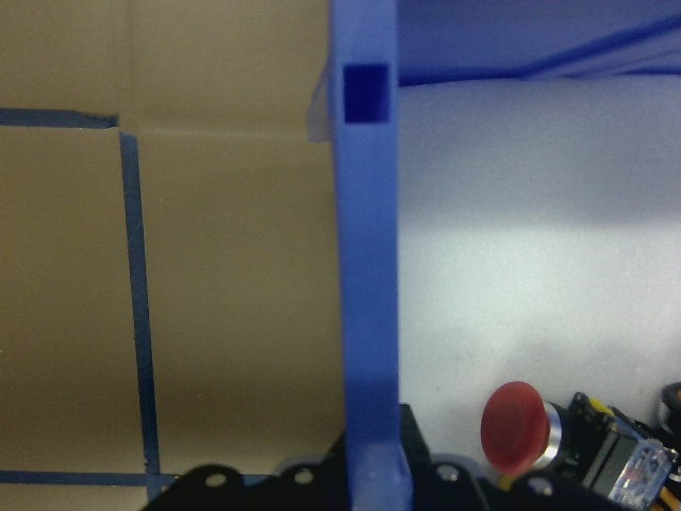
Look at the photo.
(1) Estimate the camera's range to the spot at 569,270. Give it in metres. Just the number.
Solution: 0.303
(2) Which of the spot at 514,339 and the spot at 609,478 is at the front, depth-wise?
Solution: spot at 609,478
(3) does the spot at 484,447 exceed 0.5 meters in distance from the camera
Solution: No.
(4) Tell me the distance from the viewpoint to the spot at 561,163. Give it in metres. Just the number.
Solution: 0.288
